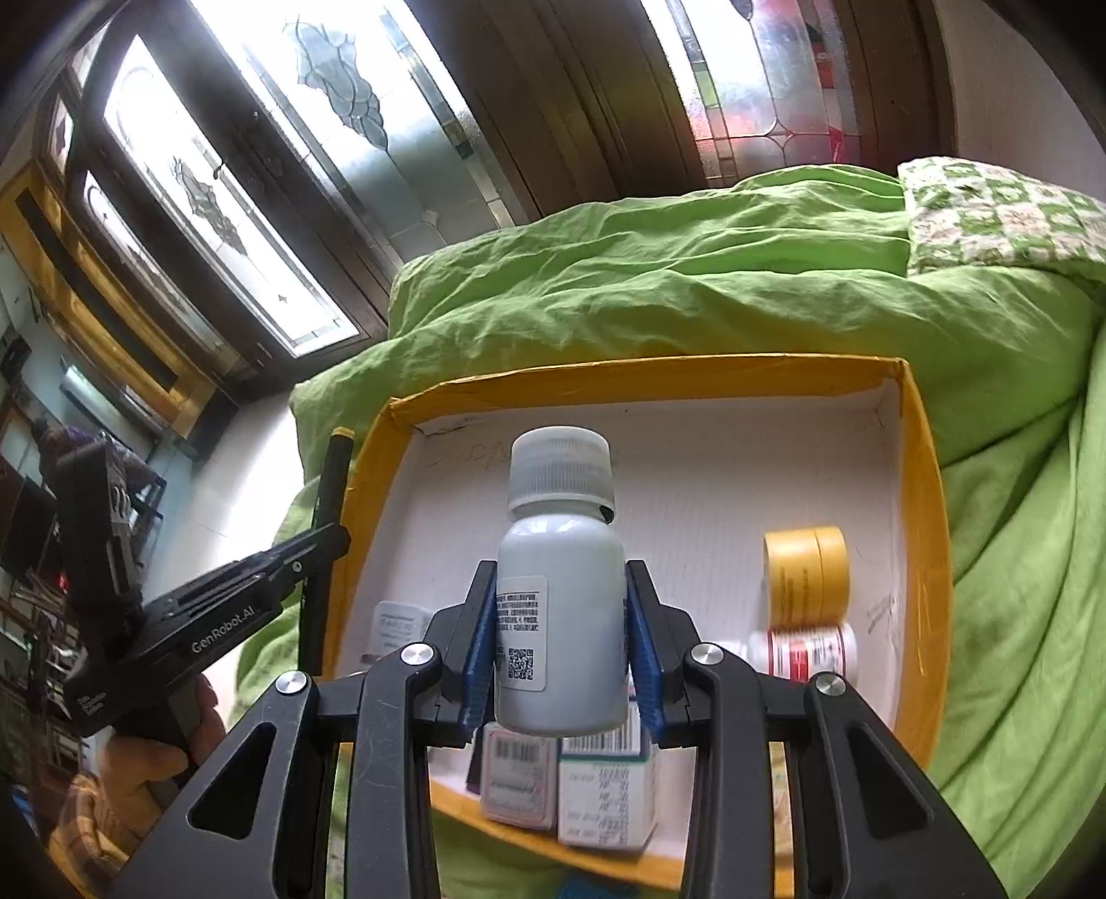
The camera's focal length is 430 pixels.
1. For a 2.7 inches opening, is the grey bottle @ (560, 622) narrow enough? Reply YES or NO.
YES
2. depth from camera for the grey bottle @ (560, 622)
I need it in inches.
The grey bottle @ (560, 622) sits about 4 inches away.
